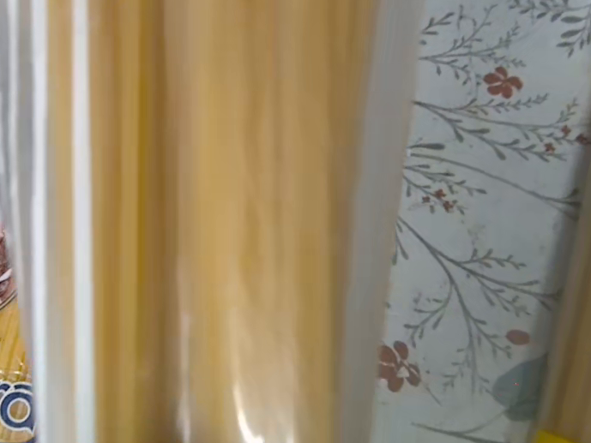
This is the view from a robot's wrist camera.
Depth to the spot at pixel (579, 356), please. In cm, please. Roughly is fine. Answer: Roughly 23 cm.
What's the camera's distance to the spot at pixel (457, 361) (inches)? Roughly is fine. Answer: Roughly 10 in.
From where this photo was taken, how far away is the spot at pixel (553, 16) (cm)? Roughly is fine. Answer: Roughly 28 cm.
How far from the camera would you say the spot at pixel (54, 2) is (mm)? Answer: Roughly 64 mm.
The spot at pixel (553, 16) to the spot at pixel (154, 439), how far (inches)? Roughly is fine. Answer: Roughly 11 in.
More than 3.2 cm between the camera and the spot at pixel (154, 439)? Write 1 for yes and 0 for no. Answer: 1
